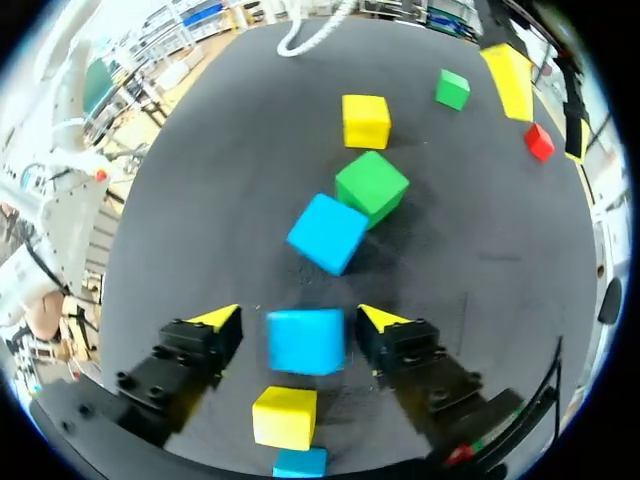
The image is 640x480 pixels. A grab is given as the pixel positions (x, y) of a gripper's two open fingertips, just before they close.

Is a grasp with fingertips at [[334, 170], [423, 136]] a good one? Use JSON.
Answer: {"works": false, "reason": "slips"}

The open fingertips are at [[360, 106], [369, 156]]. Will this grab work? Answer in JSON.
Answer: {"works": true}

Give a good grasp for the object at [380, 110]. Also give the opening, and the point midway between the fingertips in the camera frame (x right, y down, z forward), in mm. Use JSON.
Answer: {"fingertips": [[330, 127], [398, 132]], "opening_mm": 55, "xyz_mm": [46, -80, 145]}

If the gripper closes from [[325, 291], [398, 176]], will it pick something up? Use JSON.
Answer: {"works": true}

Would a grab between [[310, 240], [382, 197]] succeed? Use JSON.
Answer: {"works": false, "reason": "too_narrow"}

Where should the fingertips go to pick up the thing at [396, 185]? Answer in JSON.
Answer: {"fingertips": [[316, 192], [382, 246]]}

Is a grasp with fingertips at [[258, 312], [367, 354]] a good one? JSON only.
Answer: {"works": true}

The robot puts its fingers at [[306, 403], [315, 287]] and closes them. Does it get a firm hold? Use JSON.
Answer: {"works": false, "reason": "blocked"}

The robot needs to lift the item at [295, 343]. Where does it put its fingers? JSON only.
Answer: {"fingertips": [[262, 334], [362, 334]]}

